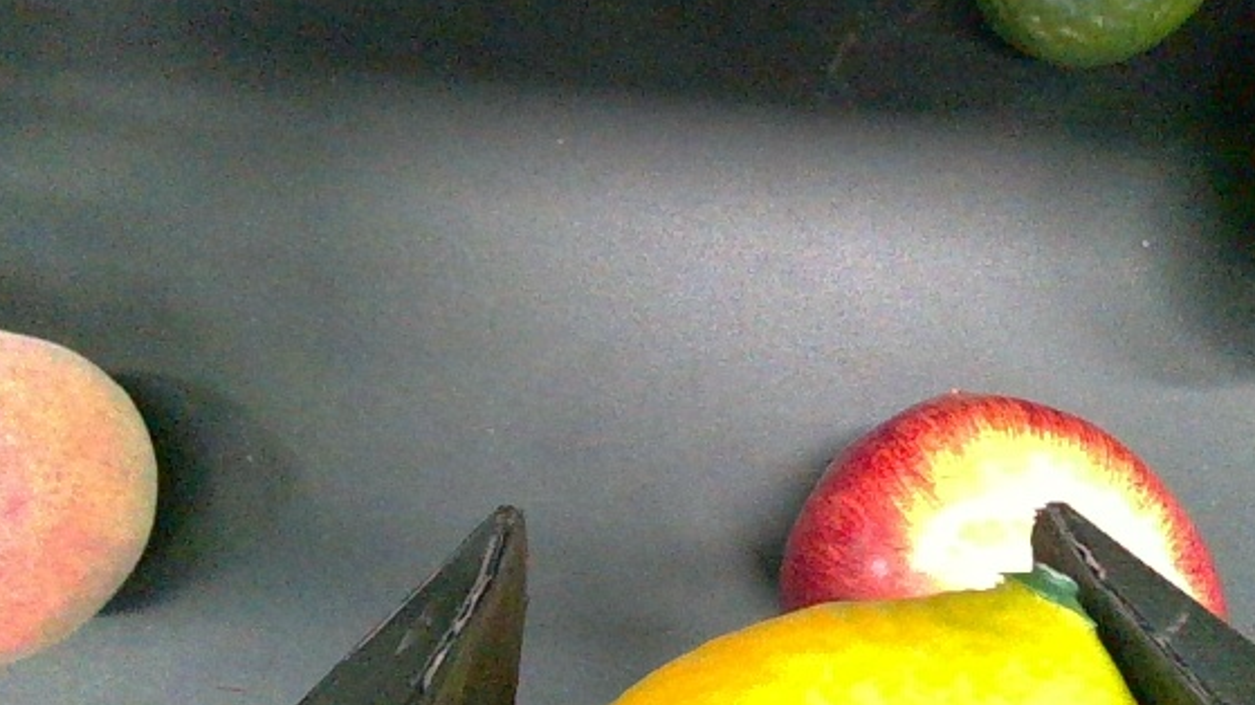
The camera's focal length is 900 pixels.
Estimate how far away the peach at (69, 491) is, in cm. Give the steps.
True size ≈ 6.0 cm
Edge pixels: (69, 351), (69, 634)
Size in the image = 634 - 351 = 283 px
Depth = focal length · true size / size in the image = 900 · 6.0 / 283 = 19.1 cm
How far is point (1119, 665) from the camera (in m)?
0.08
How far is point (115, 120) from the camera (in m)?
0.24
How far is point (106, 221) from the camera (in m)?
0.24
